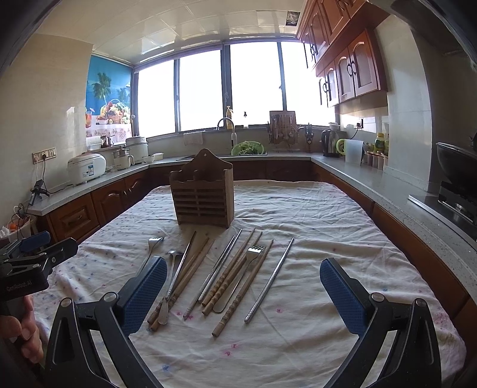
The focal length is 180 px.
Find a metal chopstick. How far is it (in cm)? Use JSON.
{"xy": [255, 306], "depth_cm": 21.5}
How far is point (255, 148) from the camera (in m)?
1.610
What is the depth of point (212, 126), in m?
2.045
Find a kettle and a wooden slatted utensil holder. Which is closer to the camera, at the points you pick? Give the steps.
Kettle: pixel (330, 138), depth: about 129.4 cm
Wooden slatted utensil holder: pixel (202, 187), depth: about 41.2 cm
Depths: 41.2 < 129.4
Answer: wooden slatted utensil holder
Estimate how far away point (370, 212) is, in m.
0.512
